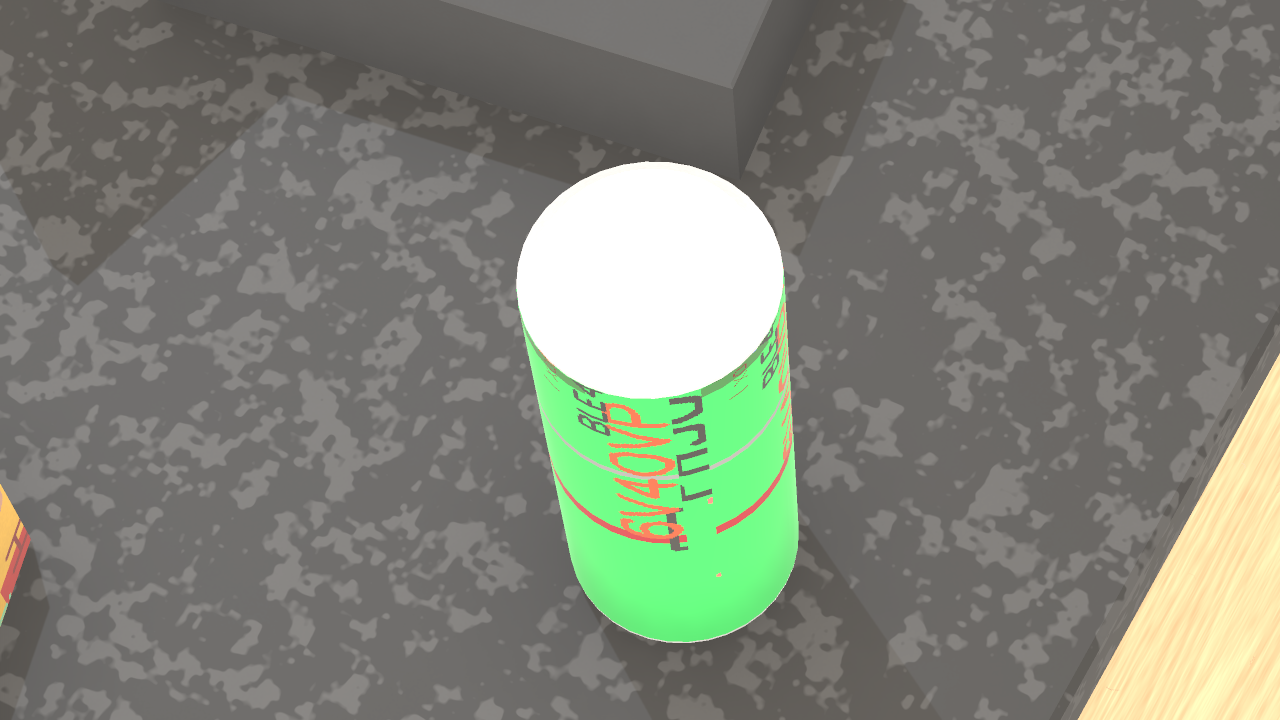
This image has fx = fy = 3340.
Operator: What distance is the can near 665,396 from the camera at?
1. 650 mm
2. 1023 mm
Robot: 1
Operator: Is the point at 569,85 less than 430 mm from the camera?
1. Yes
2. No
Robot: 2
Operator: Say the depth of the point at 622,665.
1. 2127 mm
2. 765 mm
3. 1512 mm
4. 1075 mm
Robot: 2
Operator: Depth reading at the point at 590,392?
1. 209 mm
2. 369 mm
3. 1159 mm
4. 654 mm
Robot: 4
Operator: Work out how far the point at 674,360 is from the camera's viewpoint.
1. 649 mm
2. 460 mm
Robot: 1
Operator: How far does the point at 906,579 lie from the point of view of this shot?
1. 770 mm
2. 505 mm
3. 332 mm
Robot: 1
Operator: Tell me the distance from the viewpoint to the point at 127,25.
1. 854 mm
2. 519 mm
Robot: 1
Operator: What's the distance to the point at 426,428 from the camera position?
1. 796 mm
2. 342 mm
3. 522 mm
4. 224 mm
Robot: 1
